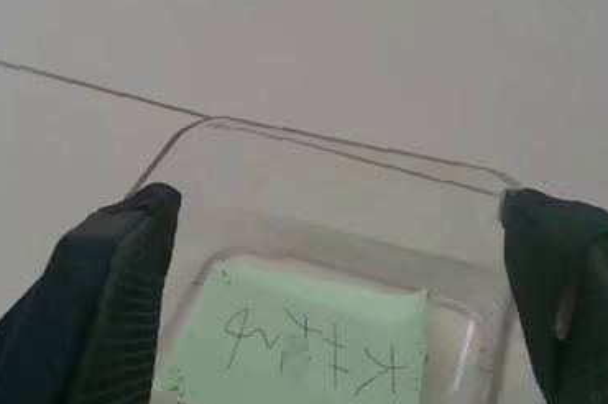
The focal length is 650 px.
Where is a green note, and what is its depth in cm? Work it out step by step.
Pixel: (276, 347)
Edges: (181, 339), (421, 375)
Size in the image = √((421 − 181)² + (375 − 339)²) = 243 px
True size ≈ 8.4 cm
Depth = focal length × true size ÷ size in the image = 650 × 8.4 ÷ 243 = 22.5 cm
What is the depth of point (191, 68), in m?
0.365
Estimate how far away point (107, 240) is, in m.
0.075
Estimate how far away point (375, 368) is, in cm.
21.7
